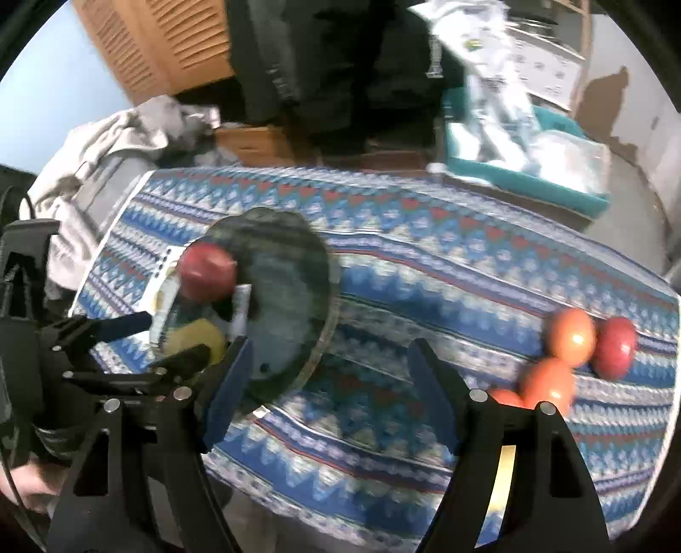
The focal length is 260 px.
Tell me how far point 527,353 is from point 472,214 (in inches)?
6.67

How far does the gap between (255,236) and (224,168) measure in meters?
0.180

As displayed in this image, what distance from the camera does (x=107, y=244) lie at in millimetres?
409

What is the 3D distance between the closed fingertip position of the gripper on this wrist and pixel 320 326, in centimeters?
12.7

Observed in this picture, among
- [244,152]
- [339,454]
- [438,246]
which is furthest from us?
[244,152]

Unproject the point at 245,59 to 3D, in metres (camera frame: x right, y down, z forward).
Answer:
(-0.185, -0.478, 0.413)

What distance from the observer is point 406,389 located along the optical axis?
215mm

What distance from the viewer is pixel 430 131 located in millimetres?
558

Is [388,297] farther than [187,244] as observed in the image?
No

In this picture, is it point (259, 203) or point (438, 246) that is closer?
point (438, 246)

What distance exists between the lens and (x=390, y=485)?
0.176 metres

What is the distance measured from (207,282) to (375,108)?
19.82 inches

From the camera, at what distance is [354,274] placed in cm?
26.8

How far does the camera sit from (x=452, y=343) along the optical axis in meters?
0.229

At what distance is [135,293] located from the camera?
1.176ft

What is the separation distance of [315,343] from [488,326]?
178mm

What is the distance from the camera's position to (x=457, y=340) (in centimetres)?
23.0

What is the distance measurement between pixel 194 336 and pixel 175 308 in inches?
4.53

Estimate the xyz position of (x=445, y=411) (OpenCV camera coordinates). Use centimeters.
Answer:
(3.5, 4.1, 6.6)

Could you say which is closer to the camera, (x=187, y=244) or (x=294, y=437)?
(x=294, y=437)

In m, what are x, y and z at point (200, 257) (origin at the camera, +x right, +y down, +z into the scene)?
(-0.151, -0.020, 0.283)

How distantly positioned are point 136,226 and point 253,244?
1.005 feet

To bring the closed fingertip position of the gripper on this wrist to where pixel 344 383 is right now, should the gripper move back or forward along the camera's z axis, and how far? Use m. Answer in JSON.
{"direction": "forward", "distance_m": 0.089}

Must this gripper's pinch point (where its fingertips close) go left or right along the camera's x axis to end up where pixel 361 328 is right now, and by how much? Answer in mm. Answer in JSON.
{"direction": "right", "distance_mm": 29}

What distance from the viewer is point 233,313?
0.986 ft

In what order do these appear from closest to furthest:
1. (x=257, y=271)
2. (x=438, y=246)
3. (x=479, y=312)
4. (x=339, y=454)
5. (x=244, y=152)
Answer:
(x=339, y=454) < (x=479, y=312) < (x=438, y=246) < (x=257, y=271) < (x=244, y=152)

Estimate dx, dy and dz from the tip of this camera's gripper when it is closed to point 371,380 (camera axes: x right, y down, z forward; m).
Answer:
(0.036, 0.057, 0.089)
